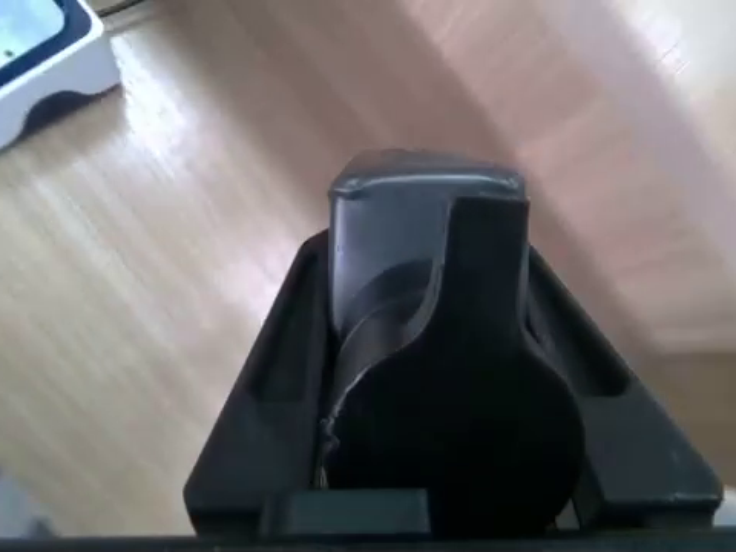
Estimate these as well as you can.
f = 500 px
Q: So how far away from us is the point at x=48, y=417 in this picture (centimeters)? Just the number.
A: 30.7
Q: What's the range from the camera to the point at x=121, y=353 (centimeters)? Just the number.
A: 32.6
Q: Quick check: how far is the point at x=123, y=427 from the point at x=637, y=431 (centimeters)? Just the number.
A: 32.4
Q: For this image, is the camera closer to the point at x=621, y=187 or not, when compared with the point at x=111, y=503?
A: no
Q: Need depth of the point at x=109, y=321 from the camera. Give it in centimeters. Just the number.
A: 32.6
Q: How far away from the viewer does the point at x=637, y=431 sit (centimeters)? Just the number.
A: 7.4
